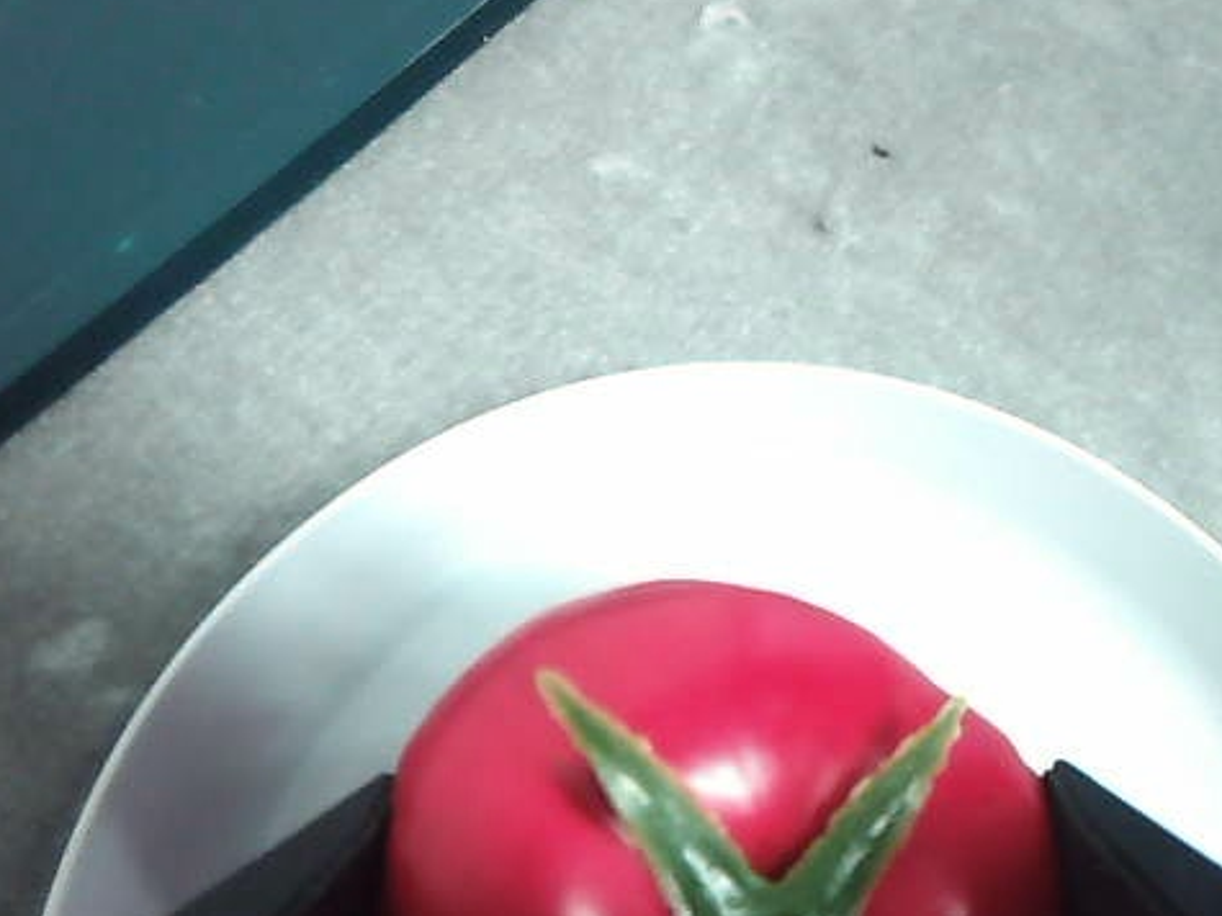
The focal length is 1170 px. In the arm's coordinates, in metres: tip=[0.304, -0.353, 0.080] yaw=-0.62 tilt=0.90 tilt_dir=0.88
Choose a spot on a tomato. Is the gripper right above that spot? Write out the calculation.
Tomato: at (711, 778)
Spot straight below the gripper: (738, 801)
Gap right in the picture ≈ -0.003 m
Gap up in the picture ≈ 0.000 m
Picture right, in the arm's axes = (cos(yaw), sin(yaw)) = (cos(-0.62), sin(-0.62)) = (0.814, -0.581)
Picture up, in the arm's axes = (-sin(yaw), cos(yaw)) = (0.581, 0.814)
Move = gap right · picture right + gap up · picture up = -0.003 · (0.814, -0.581) + 0.000 · (0.581, 0.814) = (-0.002, 0.002) m
Goal = tip + move = (0.304, -0.353) + (-0.002, 0.002) = (0.302, -0.351) m
Distance to move = √((-0.002)² + 0.002²) = 0.003 m
Lined up (within 0.02 m)? 0.003 < 0.02, so yes
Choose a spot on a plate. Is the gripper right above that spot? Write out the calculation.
Plate: at (914, 492)
Spot straight below the gripper: (738, 801)
Gap right in the picture ≈ 0.035 m
Gap up in the picture ≈ 0.068 m
Picture right, in the arm's axes = (cos(yaw), sin(yaw)) = (cos(-0.62), sin(-0.62)) = (0.814, -0.581)
Picture up, in the arm's axes = (-sin(yaw), cos(yaw)) = (0.581, 0.814)
Move = gap right · picture right + gap up · picture up = 0.035 · (0.814, -0.581) + 0.068 · (0.581, 0.814) = (0.068, 0.035) m
Goal = tip + move = (0.304, -0.353) + (0.068, 0.035) = (0.372, -0.318) m
Distance to move = √(0.068² + 0.035²) = 0.076 m
Lined up (within 0.02 m)? 0.076 ≥ 0.02, so no
